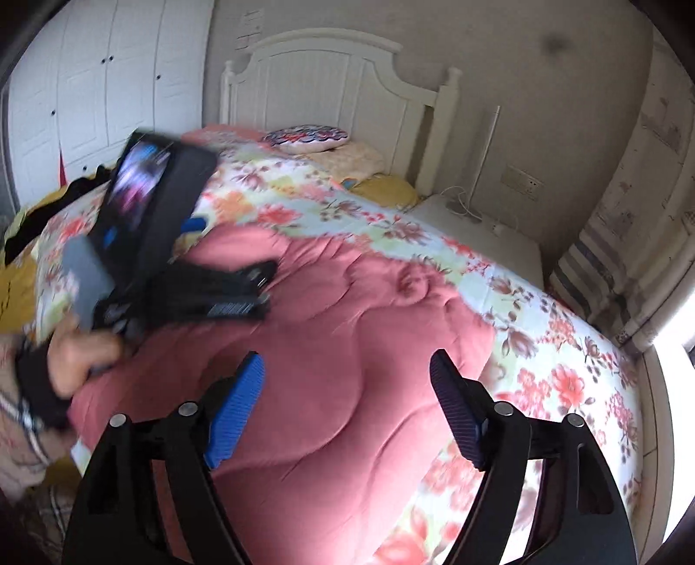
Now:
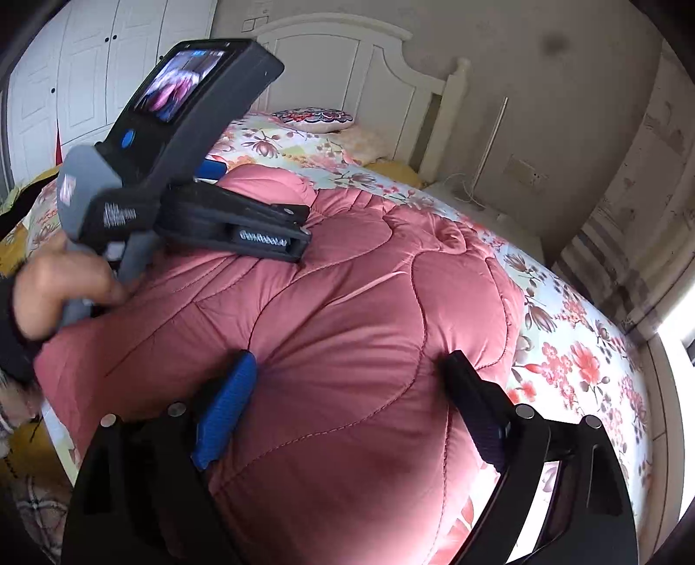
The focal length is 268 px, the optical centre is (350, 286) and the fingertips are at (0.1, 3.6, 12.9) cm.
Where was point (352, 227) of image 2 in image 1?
[311, 285]
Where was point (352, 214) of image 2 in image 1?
[315, 269]
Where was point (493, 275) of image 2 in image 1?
[450, 319]
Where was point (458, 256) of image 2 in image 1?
[409, 308]
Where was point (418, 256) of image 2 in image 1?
[365, 314]
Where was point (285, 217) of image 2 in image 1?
[249, 283]
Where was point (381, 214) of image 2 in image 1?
[344, 267]
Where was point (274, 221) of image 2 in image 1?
[238, 292]
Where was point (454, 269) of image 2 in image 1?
[401, 323]
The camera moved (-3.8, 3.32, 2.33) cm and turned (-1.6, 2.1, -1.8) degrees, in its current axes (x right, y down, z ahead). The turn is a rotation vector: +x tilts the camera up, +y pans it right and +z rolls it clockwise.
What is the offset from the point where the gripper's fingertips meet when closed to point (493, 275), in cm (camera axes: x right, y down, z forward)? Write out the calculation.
Same point in image 1: (450, 319)
Lens distortion: too large to triangulate
Depth ≈ 16.8 cm
Right of the camera ≈ 9.9 cm
Down from the camera ≈ -0.7 cm
From the fingertips = (right, down, depth) − fingertips = (9.9, -0.7, 16.8) − (0.1, 3.6, 12.9) = (9.8, -4.3, 3.9) cm
Between the fingers? no
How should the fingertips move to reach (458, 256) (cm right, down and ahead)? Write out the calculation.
Same point in image 1: (409, 308)
Lens distortion: too large to triangulate
Depth ≈ 16.7 cm
Right of the camera ≈ 7.1 cm
Down from the camera ≈ -2.0 cm
From the fingertips = (right, down, depth) − fingertips = (7.1, -2.0, 16.7) − (0.1, 3.6, 12.9) = (7.0, -5.6, 3.8) cm
Between the fingers? no
